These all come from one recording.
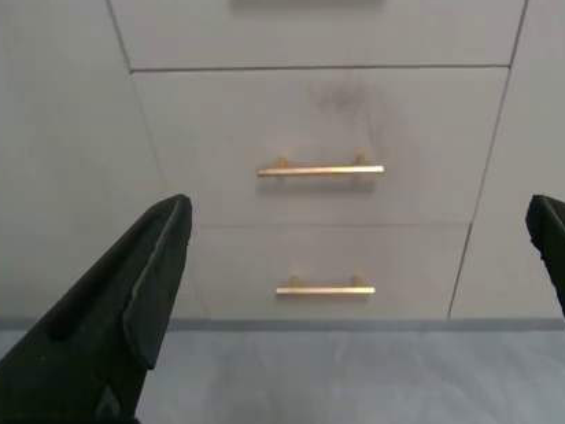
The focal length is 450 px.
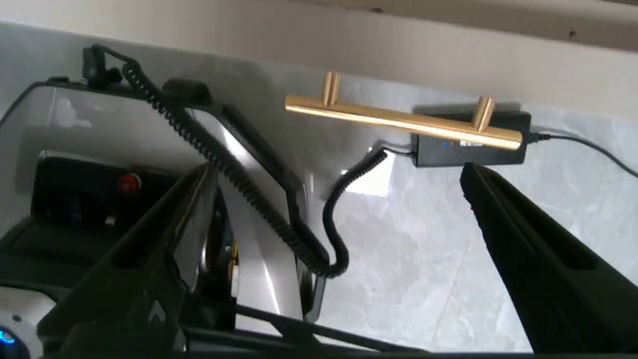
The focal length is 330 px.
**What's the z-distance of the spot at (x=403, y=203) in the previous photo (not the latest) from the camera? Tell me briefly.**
566 mm from the camera.

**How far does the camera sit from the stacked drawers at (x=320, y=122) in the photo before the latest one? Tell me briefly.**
About 500 mm.

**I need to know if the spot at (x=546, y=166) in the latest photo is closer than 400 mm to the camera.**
No

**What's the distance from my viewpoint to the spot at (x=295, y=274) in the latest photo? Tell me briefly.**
The camera is 555 mm from the spot at (x=295, y=274) in the latest photo.

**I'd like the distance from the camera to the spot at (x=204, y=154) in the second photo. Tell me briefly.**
That's 446 mm.

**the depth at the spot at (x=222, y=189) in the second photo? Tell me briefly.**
477 mm or so.

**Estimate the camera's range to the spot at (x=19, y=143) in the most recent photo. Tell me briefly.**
477 mm from the camera.

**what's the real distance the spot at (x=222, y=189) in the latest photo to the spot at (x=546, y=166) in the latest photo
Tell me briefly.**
Around 696 mm.

